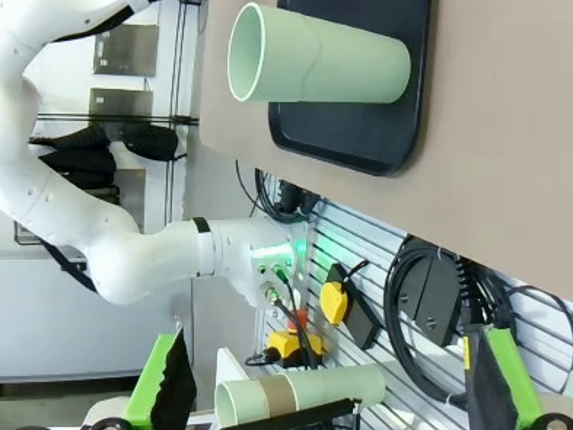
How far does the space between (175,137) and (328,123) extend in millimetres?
3613

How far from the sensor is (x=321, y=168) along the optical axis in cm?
64.9

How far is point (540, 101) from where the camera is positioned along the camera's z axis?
1.145 feet

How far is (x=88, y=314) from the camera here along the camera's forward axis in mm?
4176

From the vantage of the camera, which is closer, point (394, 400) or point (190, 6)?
point (394, 400)

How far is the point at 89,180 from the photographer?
3.79 meters

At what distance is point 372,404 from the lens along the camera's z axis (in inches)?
30.89

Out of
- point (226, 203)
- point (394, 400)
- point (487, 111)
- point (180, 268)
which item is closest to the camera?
point (487, 111)

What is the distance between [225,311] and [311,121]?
3.27m

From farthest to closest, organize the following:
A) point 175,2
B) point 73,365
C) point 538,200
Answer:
point 73,365, point 175,2, point 538,200

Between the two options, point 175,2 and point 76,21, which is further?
point 175,2

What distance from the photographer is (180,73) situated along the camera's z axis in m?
4.09

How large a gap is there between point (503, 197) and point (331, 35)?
0.20 m

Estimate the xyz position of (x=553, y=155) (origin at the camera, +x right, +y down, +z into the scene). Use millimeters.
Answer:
(191, -42, 342)

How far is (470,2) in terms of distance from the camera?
40.4 centimetres

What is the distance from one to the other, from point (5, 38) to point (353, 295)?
0.69m

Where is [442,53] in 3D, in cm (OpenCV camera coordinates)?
(13.9, -14.5, 44.1)

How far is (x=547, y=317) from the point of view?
0.51m

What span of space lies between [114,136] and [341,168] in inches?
143.92

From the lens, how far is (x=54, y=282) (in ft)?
13.09

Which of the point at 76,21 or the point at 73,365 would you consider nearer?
the point at 76,21

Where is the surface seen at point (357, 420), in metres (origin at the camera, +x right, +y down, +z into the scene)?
(0.108, 0.323, 0.776)

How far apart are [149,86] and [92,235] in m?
3.38
